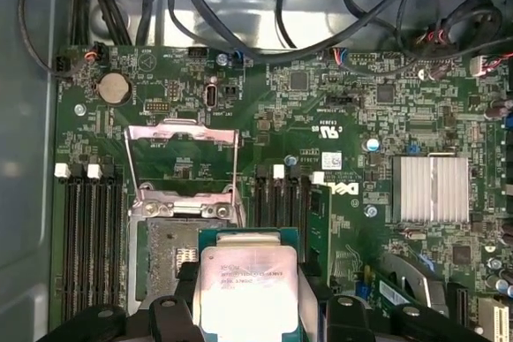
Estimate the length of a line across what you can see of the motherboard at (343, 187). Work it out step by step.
Physical size ~ 29.9 cm
Edges: (54, 187), (504, 188)
Apparent size = sqrt((504 - 54)**2 + (188 - 187)**2) = 450 px
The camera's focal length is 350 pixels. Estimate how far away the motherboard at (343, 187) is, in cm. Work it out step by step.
Distance from the camera = focal length * physical size / apparent size = 350 * 29.9 / 450 = 23.3 cm
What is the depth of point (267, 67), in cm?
23.5
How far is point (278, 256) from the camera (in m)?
0.16
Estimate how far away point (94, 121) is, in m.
0.23
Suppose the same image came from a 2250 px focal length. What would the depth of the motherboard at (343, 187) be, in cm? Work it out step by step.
Distance from the camera = focal length * physical size / apparent size = 2250 * 29.9 / 450 = 149.5 cm
